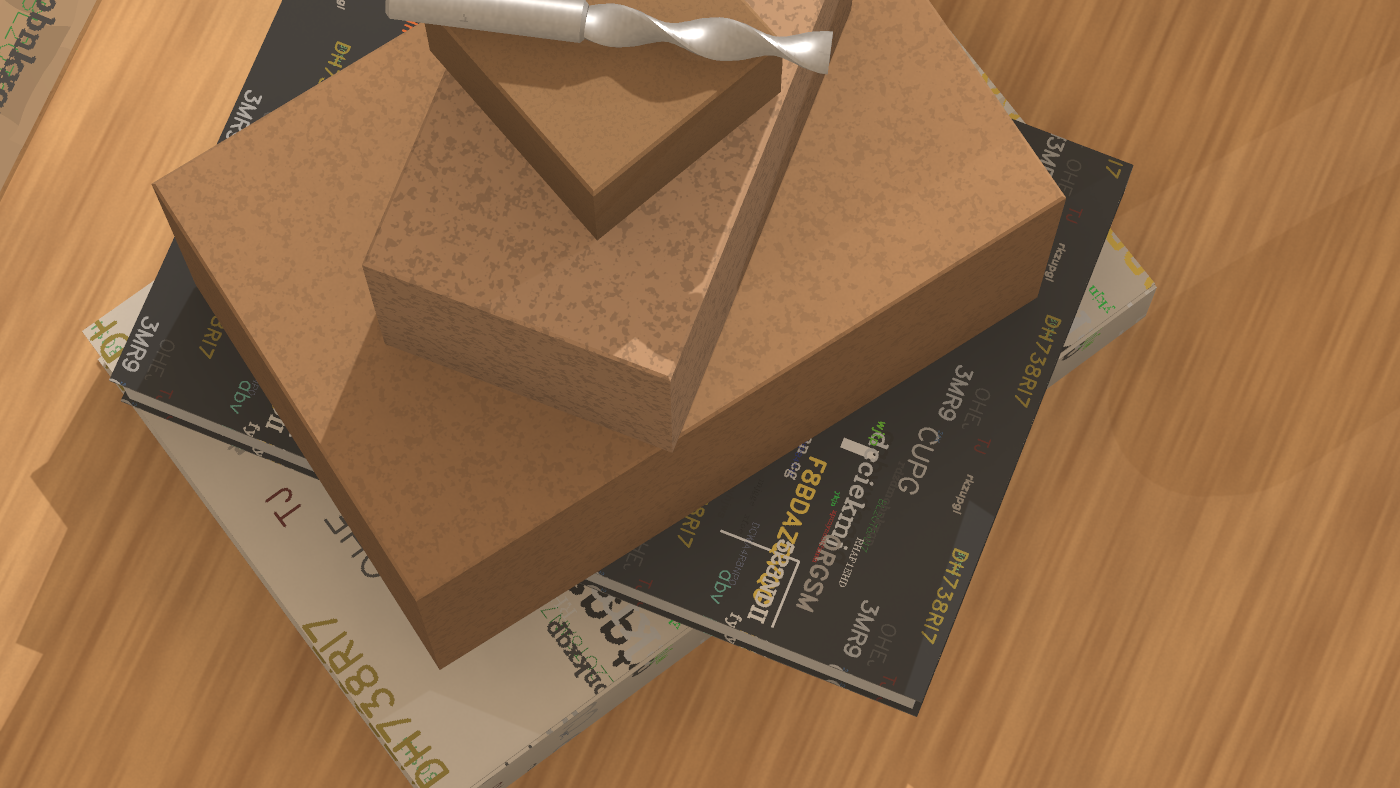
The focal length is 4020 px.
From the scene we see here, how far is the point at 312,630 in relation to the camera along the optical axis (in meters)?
1.087

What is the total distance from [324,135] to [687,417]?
0.116m

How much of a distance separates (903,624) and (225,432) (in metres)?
0.192

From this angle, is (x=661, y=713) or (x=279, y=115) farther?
(x=661, y=713)

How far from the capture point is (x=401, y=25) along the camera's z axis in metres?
1.106

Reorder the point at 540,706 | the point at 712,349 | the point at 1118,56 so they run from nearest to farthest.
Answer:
the point at 712,349
the point at 540,706
the point at 1118,56

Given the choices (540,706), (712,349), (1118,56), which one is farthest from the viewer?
(1118,56)

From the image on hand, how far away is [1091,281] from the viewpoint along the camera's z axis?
1.111 metres

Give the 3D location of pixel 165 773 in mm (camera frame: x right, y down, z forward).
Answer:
(-147, 105, 1108)

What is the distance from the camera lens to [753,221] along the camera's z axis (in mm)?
965

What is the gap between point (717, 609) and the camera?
106.4 centimetres

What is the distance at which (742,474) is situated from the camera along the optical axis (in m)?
1.064

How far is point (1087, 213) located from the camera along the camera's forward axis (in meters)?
1.092

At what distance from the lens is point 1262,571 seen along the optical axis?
1.122 metres

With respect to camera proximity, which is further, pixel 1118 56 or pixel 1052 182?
pixel 1118 56

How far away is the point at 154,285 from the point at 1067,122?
26.7 centimetres

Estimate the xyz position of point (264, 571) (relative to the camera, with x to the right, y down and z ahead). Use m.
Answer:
(-0.118, 0.048, 1.091)

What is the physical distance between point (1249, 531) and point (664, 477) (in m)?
0.199

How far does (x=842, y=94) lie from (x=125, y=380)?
0.217 metres

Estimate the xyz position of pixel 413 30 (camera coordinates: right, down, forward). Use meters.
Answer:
(-0.072, -0.091, 1.008)

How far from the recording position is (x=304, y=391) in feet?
3.231

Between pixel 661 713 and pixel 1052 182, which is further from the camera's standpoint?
pixel 661 713

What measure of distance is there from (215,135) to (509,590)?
0.202 m
